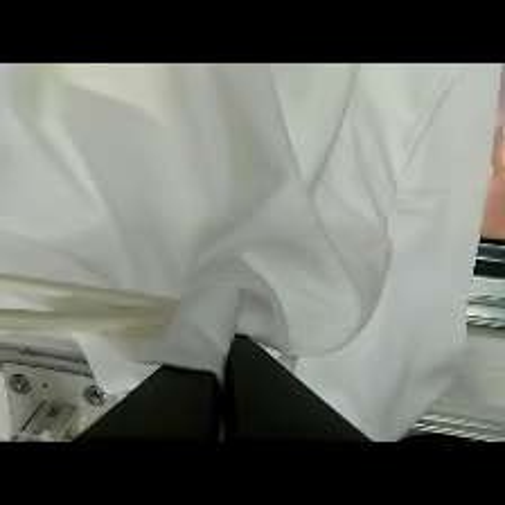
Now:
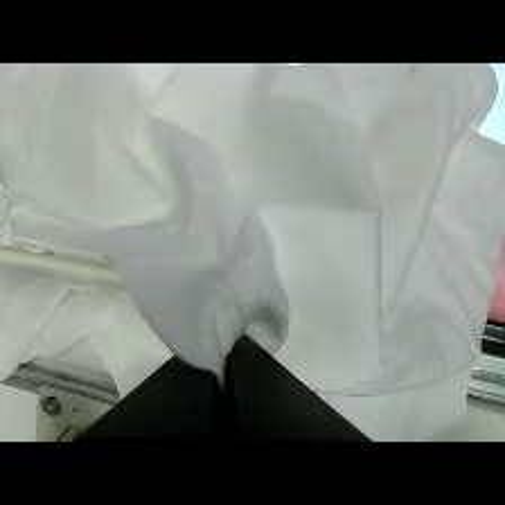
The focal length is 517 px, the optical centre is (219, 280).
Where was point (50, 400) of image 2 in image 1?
[17, 377]
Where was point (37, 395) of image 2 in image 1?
[2, 372]
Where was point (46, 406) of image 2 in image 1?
[13, 384]
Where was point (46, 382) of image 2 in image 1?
[11, 359]
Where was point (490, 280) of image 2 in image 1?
[484, 191]
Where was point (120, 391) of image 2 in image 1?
[90, 360]
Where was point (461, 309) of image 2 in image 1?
[452, 229]
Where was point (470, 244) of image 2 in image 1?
[457, 151]
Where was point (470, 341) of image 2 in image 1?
[465, 264]
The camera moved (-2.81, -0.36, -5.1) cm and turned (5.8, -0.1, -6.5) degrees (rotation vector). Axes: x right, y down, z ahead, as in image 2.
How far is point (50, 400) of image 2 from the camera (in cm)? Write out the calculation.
In image 1: (17, 377)
Lens distortion: small
With the camera's turn undone = (17, 377) rotated by (-5.8, 0.1, 6.5) degrees = (1, 408)
Shift in x = 1 - 50 = -49 px
Pixels from centre = 1 - 219 = -218 px
Depth = (focal length * move right - pixels from centre * move ahead) / shift = (517 * (-2.81) - (-218) * (-5.1)) / (-49) = (-1452.77 - 1111.8) / (-49) = -2564.57 / (-49) = 52.3 cm
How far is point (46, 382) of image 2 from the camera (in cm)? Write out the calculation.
In image 1: (11, 359)
Lens distortion: small
With the camera's turn undone = (11, 359) rotated by (-5.8, 0.1, 6.5) degrees = (-3, 389)
Shift in x = -3 - 46 = -49 px
Pixels from centre = -3 - 219 = -222 px
Depth = (focal length * move right - pixels from centre * move ahead) / shift = (517 * (-2.81) - (-222) * (-5.1)) / (-49) = (-1452.77 - 1132.2) / (-49) = -2584.97 / (-49) = 52.8 cm
